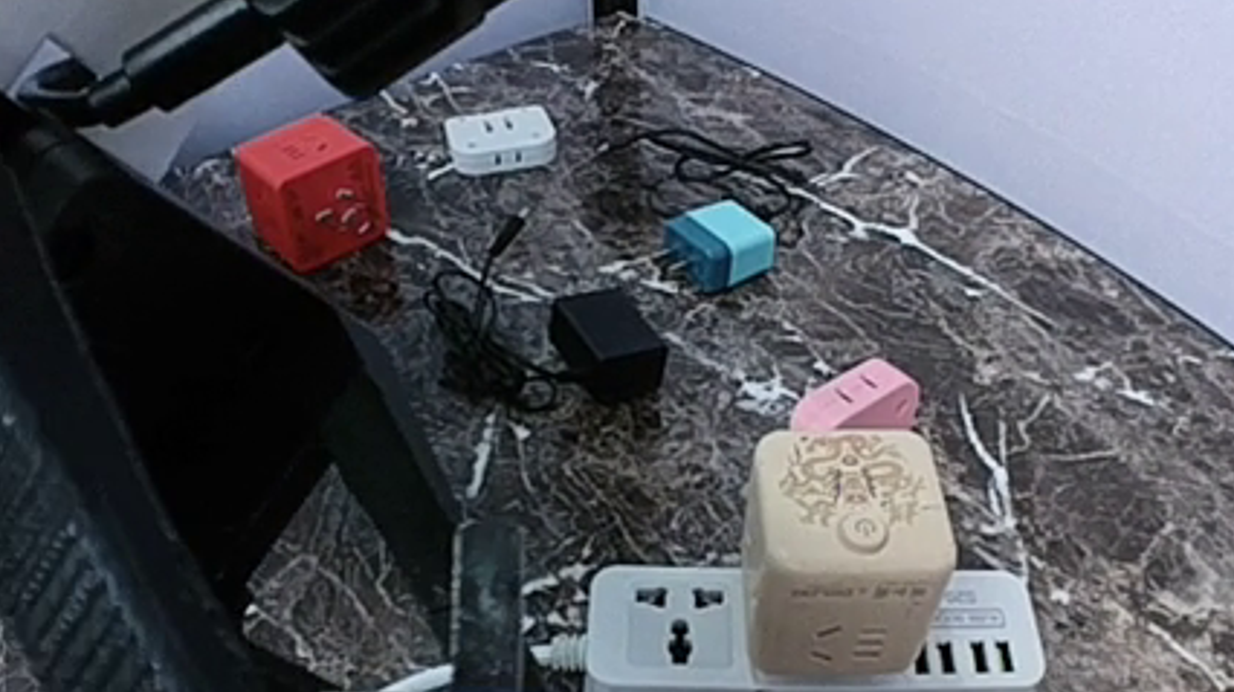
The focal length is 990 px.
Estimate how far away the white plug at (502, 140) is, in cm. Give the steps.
Actual size ≈ 6.4 cm
Endpoints: (450, 149), (553, 132)
Apparent size = sqrt((553 - 450)^2 + (149 - 132)^2) = 104 px
Distance from the camera = focal length * actual size / apparent size = 990 * 6.4 / 104 = 60.9 cm
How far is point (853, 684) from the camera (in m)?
0.295
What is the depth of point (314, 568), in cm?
38.8
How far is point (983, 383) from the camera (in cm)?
42.8
